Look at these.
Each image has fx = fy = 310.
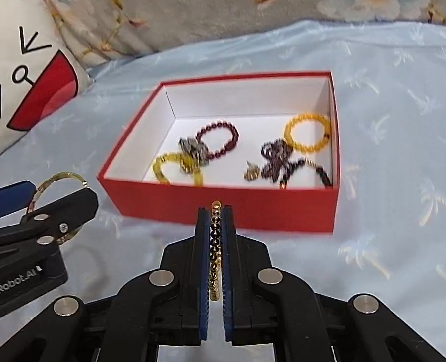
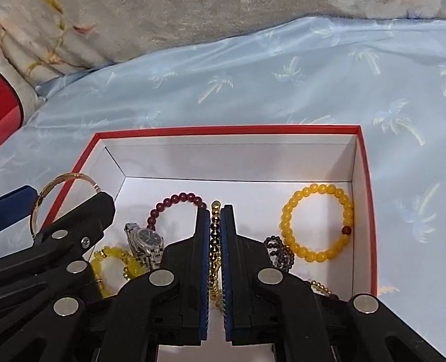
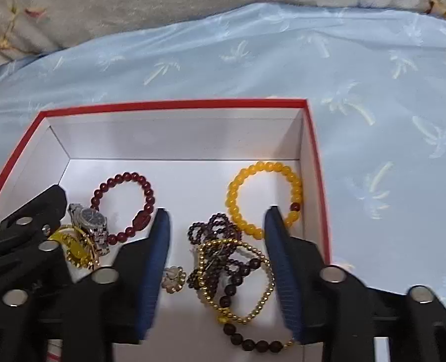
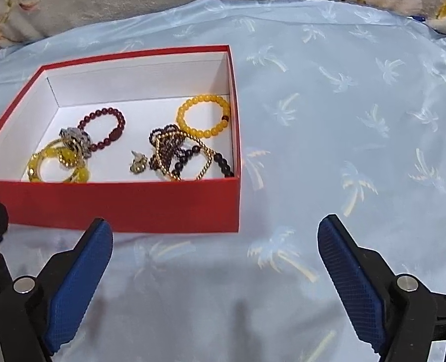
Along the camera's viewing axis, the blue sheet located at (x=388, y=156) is 27.5 cm out.
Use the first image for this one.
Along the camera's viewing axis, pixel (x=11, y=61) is 45.4 cm out.
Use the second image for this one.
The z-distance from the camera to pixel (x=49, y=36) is 40.5 cm.
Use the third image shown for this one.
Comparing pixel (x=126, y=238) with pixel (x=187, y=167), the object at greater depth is pixel (x=187, y=167).
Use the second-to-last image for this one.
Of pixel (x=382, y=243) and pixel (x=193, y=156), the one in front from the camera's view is pixel (x=382, y=243).
